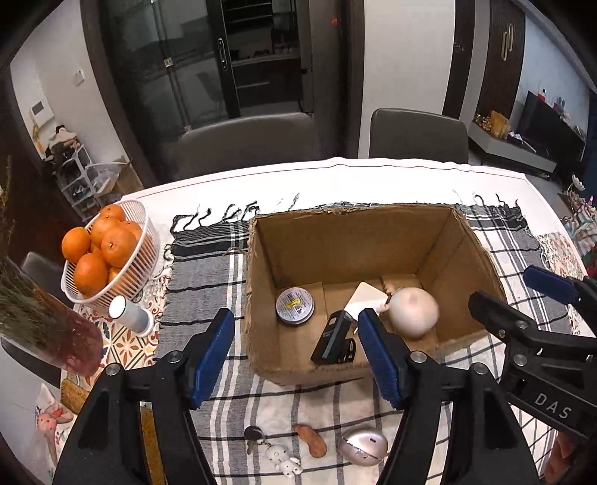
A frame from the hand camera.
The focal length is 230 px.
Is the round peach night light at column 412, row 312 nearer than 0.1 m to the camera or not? Nope
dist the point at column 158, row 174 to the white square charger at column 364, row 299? 1.811 m
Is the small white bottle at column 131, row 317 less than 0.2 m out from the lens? Nope
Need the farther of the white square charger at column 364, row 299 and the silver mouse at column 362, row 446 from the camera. The white square charger
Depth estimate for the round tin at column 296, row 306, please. 0.290 m
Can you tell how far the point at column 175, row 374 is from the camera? 0.068 m
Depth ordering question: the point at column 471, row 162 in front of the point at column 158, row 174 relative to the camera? Nope
